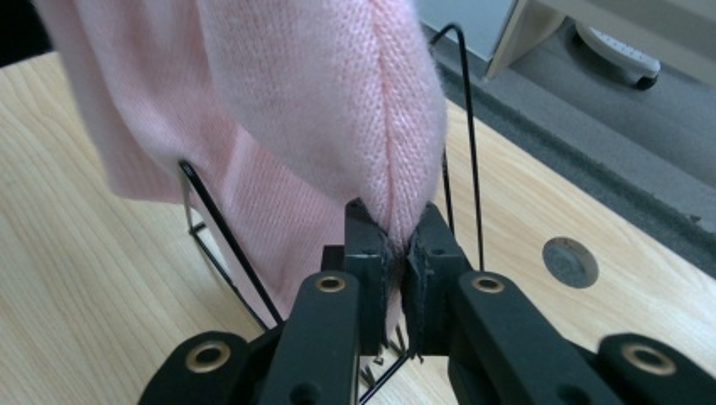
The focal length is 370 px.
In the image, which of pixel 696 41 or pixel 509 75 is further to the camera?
pixel 509 75

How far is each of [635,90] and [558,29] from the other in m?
0.44

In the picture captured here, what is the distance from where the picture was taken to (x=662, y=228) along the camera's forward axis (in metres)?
1.08

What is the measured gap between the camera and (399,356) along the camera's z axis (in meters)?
0.27

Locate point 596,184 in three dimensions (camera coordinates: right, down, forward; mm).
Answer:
(757, -55, 1151)

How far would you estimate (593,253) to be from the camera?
33.0cm

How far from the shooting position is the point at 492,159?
0.38 m

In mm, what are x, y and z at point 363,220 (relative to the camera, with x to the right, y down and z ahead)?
(2, 5, 93)

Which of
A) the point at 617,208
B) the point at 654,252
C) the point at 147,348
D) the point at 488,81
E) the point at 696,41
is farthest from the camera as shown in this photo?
the point at 488,81

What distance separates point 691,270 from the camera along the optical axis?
0.33 m

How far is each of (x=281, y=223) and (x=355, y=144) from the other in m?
0.07

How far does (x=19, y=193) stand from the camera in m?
0.32

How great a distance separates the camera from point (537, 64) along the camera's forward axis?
148.3 centimetres

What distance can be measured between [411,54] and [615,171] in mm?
1391

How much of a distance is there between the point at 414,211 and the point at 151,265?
270 mm

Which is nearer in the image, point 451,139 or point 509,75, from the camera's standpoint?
point 451,139

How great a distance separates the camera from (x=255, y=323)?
0.27m
